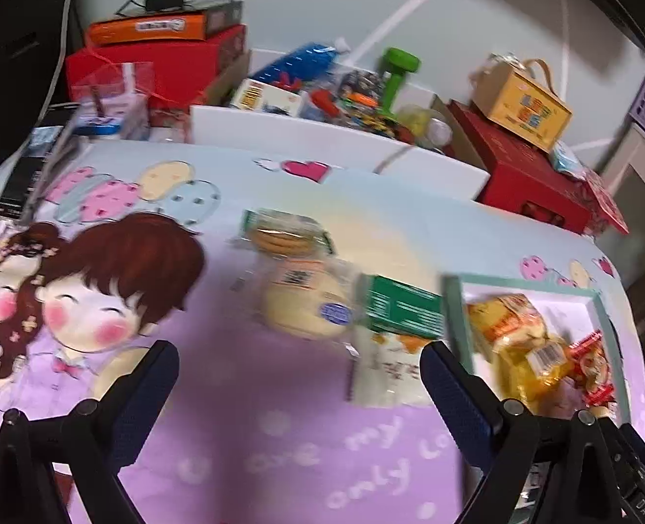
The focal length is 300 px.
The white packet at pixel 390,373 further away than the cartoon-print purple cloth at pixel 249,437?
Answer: yep
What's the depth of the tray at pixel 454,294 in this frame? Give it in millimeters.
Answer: ~254 millimeters
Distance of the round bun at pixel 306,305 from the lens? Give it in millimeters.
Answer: ~182 millimeters
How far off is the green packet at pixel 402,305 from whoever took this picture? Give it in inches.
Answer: ~9.0 inches
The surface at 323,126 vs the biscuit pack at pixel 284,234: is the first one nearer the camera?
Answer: nope
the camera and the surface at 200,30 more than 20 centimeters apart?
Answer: yep
